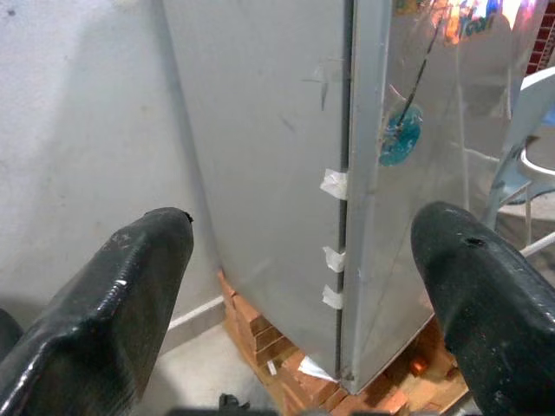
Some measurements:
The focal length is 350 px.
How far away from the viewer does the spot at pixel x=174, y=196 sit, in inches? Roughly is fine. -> Approximately 31 in.
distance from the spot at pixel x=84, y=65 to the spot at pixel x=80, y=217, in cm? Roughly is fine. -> 28 cm
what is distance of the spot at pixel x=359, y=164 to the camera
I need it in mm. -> Approximately 368 mm.
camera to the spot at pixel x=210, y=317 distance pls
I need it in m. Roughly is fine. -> Its depth is about 0.97 m.
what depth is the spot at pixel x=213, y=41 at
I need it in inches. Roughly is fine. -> Approximately 19 in.
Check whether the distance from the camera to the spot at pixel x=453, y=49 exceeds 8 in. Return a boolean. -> true
